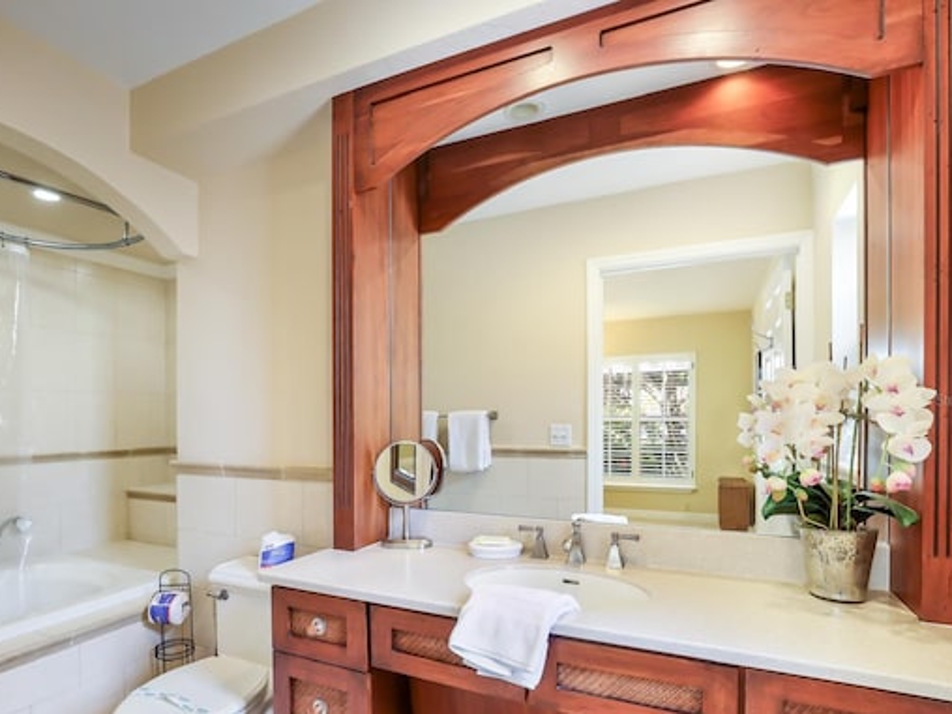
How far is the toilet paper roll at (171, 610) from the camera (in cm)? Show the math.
Edge pixels: (147, 608), (190, 608)
True size: about 17.2 cm
Apparent size = 190 - 147 = 43 px
Focal length: about 570 px
Depth = focal length * true size / apparent size = 570 * 17.2 / 43 = 228.0 cm
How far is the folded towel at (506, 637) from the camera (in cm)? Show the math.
Edge pixels: (528, 587), (487, 677)
True size: about 20.0 cm
Apparent size = sqrt((528 - 487)^2 + (677 - 587)^2) = 99 px
Depth = focal length * true size / apparent size = 570 * 20.0 / 99 = 115.2 cm
